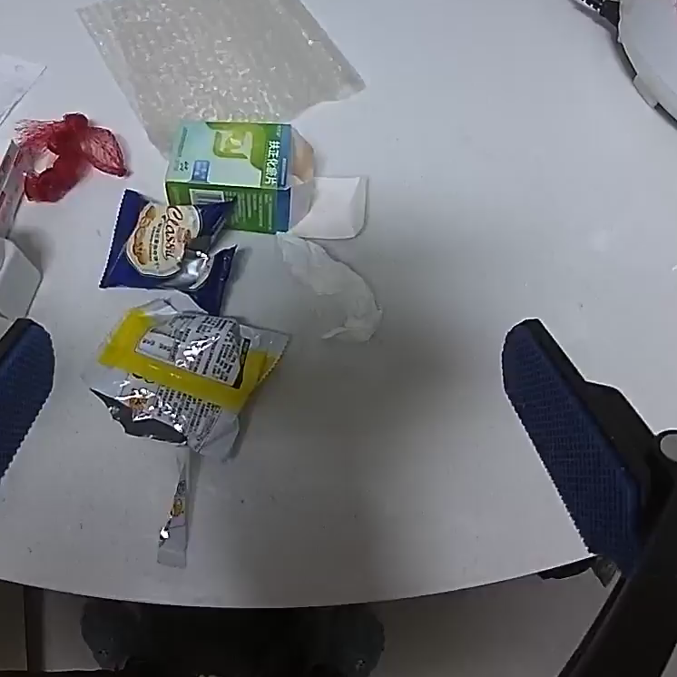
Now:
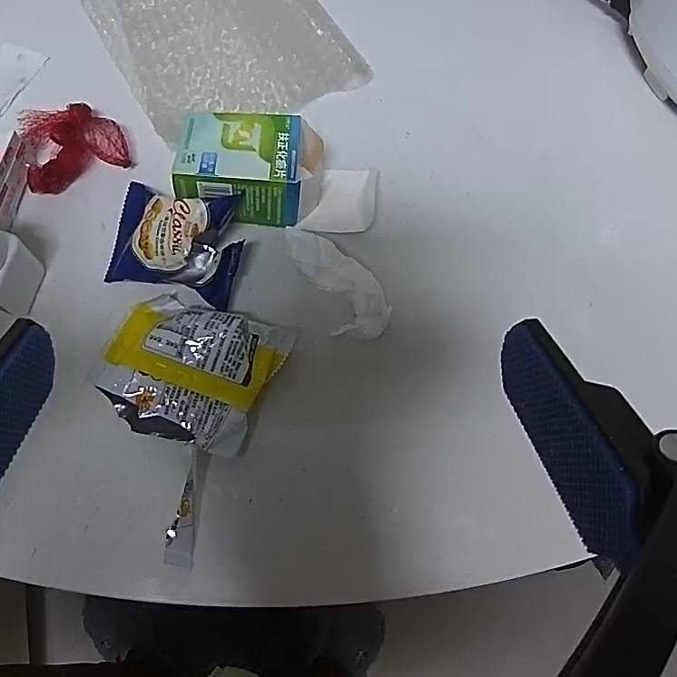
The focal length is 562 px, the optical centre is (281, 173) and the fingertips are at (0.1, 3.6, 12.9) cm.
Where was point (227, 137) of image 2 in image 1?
[219, 145]
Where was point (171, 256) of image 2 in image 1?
[164, 261]
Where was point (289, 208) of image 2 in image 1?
[280, 214]
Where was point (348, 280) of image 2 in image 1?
[338, 285]
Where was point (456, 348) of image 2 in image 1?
[449, 351]
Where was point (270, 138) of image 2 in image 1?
[262, 146]
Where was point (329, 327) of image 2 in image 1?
[321, 330]
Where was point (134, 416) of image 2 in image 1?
[128, 419]
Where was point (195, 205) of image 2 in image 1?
[188, 212]
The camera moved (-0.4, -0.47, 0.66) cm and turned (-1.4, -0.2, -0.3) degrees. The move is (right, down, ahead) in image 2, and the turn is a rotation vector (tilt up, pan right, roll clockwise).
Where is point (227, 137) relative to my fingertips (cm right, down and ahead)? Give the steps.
In image 1: (219, 145)
Lens distortion: small
Without the rotation = (219, 145) rotated by (1.4, 0.2, 0.3) degrees = (221, 131)
Parallax in x = 221 - 227 = -6 px, too small to triangulate
Depth by eye: about 33.5 cm
Right of the camera = (x - centre x) * depth / focal length = (227 - 281) * 33.5 / 562 = -3.2 cm
Down from the camera = (y - centre y) * depth / focal length = (137 - 173) * 33.5 / 562 = -2.1 cm
Offset = (right, down, depth) - fingertips = (-3.2, -2.1, 33.5) - (0.1, 3.6, 12.9) = (-3.3, -5.7, 20.6) cm
Would closing now pinch that exact spot? no
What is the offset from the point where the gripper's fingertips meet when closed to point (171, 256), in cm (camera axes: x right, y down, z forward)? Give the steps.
In image 1: (164, 261)
Lens distortion: small
Without the rotation = (164, 261) rotated by (1.4, 0.2, 0.3) degrees = (166, 246)
Parallax in y = 246 - 256 = -10 px
Pixels from centre = 246 - 173 = 73 px
Depth = (focal length * move down - pixels from centre * move ahead) / parallax = (562 * (-0.47) - 73 * 0.66) / (-10) = (-264.14 - 48.18) / (-10) = -312.32 / (-10) = 31.2 cm
Right of the camera: about -6.3 cm
Down from the camera: about 4.7 cm
Offset = (right, down, depth) - fingertips = (-6.3, 4.7, 31.2) - (0.1, 3.6, 12.9) = (-6.4, 1.1, 18.3) cm
Would closing now pinch that exact spot? no
